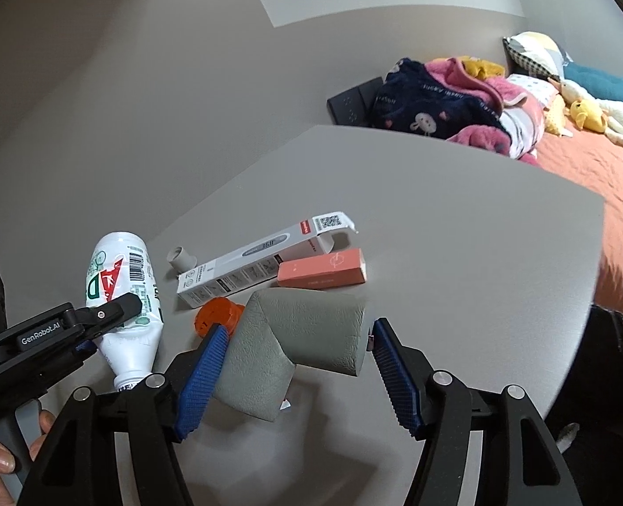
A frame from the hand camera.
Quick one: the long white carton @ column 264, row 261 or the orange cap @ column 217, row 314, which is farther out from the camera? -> the long white carton
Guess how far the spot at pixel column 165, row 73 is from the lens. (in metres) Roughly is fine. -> 0.30 metres
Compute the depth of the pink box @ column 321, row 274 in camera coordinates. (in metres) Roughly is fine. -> 0.20 metres
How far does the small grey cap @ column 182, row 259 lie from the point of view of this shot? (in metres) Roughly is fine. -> 0.28 metres
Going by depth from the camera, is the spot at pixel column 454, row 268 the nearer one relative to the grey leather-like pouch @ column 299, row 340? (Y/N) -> N
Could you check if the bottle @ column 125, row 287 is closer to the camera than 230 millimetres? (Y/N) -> Y
